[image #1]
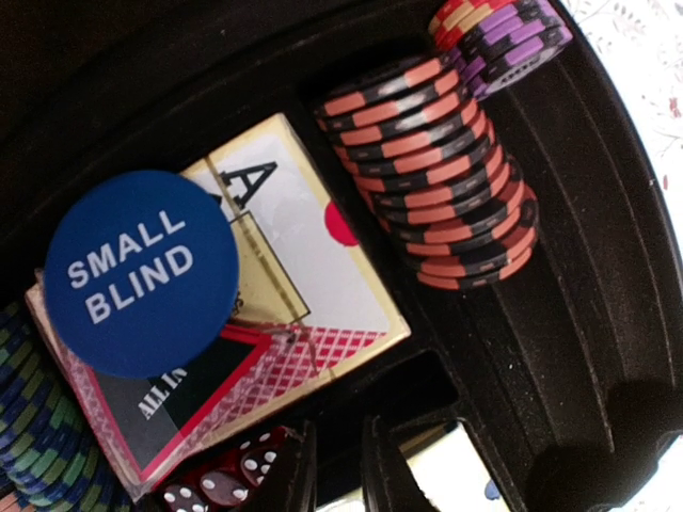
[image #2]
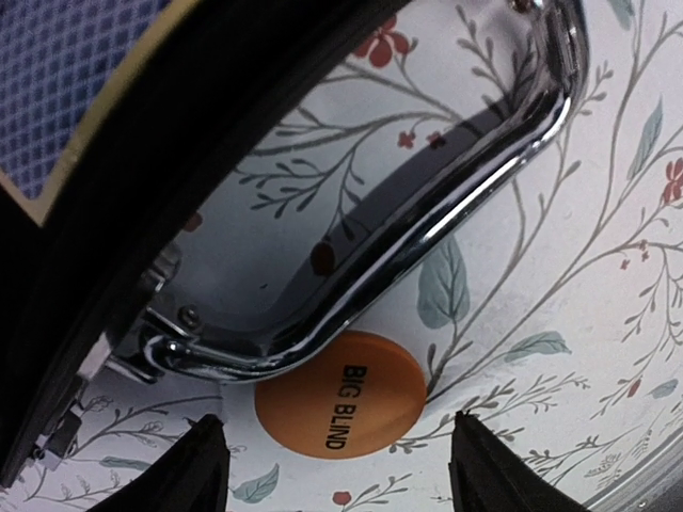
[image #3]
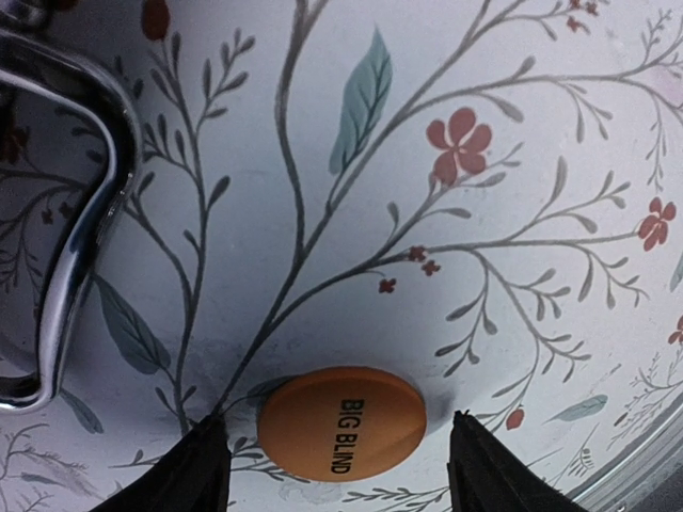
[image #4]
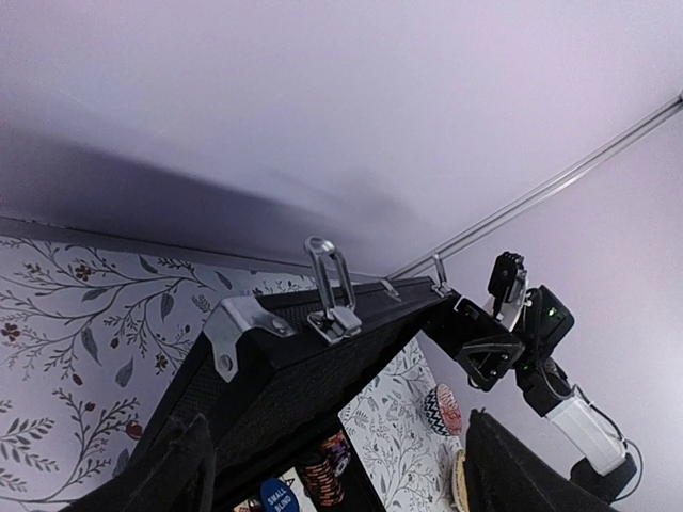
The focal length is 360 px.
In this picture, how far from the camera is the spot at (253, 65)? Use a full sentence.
Seen from the camera, the spot at (253, 65) lies at a depth of 23.9cm.

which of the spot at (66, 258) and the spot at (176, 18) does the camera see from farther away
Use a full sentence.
Comparing the spot at (176, 18) and the spot at (66, 258), the more distant object is the spot at (66, 258).

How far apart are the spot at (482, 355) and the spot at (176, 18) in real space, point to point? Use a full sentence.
Measured in 3D, the distance from the spot at (482, 355) to the spot at (176, 18) is 39.4cm.

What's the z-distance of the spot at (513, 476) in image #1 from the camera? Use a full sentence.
The z-distance from the camera to the spot at (513, 476) in image #1 is 10.7cm.

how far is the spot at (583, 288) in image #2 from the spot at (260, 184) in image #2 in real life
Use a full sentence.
The 3D distance between the spot at (260, 184) in image #2 and the spot at (583, 288) in image #2 comes to 9.4cm.

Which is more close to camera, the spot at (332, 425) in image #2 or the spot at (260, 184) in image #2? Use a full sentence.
Measured from the camera, the closer of the spot at (332, 425) in image #2 and the spot at (260, 184) in image #2 is the spot at (260, 184) in image #2.

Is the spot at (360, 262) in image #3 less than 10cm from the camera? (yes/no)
Yes.

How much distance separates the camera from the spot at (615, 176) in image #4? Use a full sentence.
The depth at the spot at (615, 176) in image #4 is 69.8cm.

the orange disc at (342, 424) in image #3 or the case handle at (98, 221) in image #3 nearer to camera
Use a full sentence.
When the orange disc at (342, 424) in image #3 and the case handle at (98, 221) in image #3 are compared by distance to the camera, the closer is the case handle.

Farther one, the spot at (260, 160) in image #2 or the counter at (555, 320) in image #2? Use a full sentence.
Between the spot at (260, 160) in image #2 and the counter at (555, 320) in image #2, the greater distance from the camera belongs to the counter at (555, 320) in image #2.

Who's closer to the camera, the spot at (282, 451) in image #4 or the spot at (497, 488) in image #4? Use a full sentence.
Depth-wise, of the spot at (282, 451) in image #4 and the spot at (497, 488) in image #4, the nearer is the spot at (497, 488) in image #4.

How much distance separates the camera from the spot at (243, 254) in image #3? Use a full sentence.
Seen from the camera, the spot at (243, 254) in image #3 lies at a depth of 7.5cm.

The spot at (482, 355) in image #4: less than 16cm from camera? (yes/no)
No.

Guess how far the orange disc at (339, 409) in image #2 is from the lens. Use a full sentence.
The distance between the camera and the orange disc at (339, 409) in image #2 comes out to 9.4cm.

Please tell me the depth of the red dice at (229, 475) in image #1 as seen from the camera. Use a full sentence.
The red dice at (229, 475) in image #1 lies at roughly 9.0cm from the camera.

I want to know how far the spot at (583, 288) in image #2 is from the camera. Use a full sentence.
The picture puts the spot at (583, 288) in image #2 at a depth of 9.1cm.

